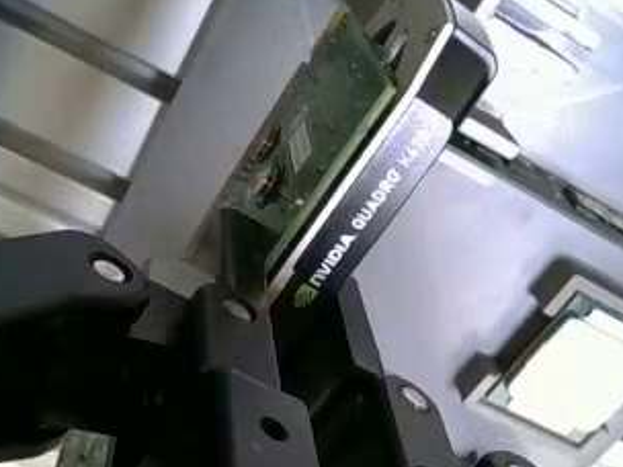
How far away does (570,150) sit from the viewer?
27.0 cm

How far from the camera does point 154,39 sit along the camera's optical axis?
0.253 metres

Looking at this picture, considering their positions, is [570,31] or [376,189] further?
[570,31]

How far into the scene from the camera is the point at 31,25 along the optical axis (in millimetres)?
248

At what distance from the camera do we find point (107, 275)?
106 millimetres

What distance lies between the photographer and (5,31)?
0.248 m

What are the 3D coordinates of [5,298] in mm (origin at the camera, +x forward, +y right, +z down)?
(89, -35, 7)

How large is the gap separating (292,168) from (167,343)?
0.165 feet

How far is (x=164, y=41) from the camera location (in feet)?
0.831

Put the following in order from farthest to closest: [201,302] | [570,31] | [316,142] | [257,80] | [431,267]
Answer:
[431,267], [257,80], [570,31], [316,142], [201,302]

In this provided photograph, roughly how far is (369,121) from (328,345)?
36 mm

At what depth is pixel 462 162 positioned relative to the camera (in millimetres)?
271

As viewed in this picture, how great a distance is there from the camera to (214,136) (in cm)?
26.4

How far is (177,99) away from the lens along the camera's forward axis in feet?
0.849

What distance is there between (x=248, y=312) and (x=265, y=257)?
19mm

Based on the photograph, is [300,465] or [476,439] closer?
[300,465]

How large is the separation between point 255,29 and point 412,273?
100mm

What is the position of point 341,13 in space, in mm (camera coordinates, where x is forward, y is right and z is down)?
(169, 6, -44)

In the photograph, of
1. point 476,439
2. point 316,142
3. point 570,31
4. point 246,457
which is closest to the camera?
point 246,457

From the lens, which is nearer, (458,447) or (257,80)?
(257,80)

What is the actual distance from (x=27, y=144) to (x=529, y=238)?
0.564 ft

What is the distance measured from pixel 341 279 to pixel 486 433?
0.209m

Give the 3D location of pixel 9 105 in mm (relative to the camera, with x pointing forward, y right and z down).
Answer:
(259, -98, -41)
